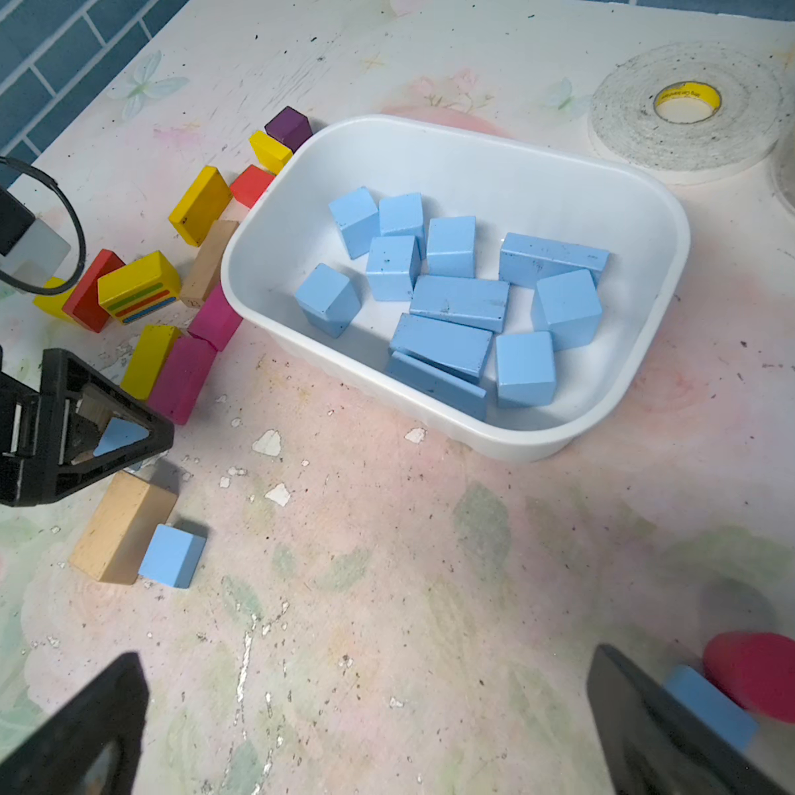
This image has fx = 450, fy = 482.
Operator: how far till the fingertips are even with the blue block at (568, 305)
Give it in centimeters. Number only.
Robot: 19.3
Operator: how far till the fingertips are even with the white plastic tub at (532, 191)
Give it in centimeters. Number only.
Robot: 25.0
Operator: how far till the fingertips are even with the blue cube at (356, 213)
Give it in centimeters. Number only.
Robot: 29.1
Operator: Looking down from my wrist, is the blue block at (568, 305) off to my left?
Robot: no
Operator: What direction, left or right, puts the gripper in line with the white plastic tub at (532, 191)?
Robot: right
